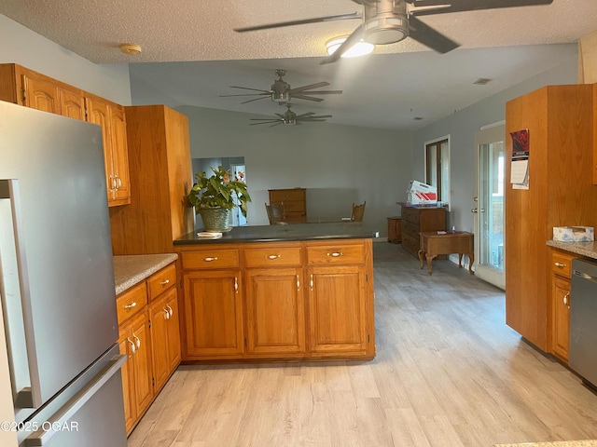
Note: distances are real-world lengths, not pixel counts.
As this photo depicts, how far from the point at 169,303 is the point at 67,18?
1.80 meters

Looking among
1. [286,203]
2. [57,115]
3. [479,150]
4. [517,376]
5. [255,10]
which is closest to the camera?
[57,115]

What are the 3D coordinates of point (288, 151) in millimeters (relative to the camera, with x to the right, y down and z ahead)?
(-211, -1556, 9016)

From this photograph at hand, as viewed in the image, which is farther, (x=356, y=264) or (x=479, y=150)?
(x=479, y=150)

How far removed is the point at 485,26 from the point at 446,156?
478 centimetres

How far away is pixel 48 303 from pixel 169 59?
2379 mm

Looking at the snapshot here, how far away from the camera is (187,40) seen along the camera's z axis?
9.08 ft

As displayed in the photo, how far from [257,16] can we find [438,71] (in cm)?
277

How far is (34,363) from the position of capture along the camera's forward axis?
125 centimetres

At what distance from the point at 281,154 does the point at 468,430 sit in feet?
24.3

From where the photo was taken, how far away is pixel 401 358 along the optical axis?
10.3 feet

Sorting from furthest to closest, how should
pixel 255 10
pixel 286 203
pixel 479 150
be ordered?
pixel 286 203 → pixel 479 150 → pixel 255 10

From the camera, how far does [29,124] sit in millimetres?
1283

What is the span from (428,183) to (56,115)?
7525 millimetres

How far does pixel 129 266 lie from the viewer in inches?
101

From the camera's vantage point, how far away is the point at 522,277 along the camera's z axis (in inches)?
127

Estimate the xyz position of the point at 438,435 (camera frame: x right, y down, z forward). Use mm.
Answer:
(732, 1106, 2184)

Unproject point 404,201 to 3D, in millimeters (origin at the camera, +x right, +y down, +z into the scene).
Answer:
(2285, -473, 9039)

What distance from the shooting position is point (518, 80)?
4.48 m

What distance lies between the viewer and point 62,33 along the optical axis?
2.54 m

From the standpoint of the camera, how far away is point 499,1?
5.80ft

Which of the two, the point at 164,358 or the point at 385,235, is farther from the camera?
the point at 385,235

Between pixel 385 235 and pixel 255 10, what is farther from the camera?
pixel 385 235
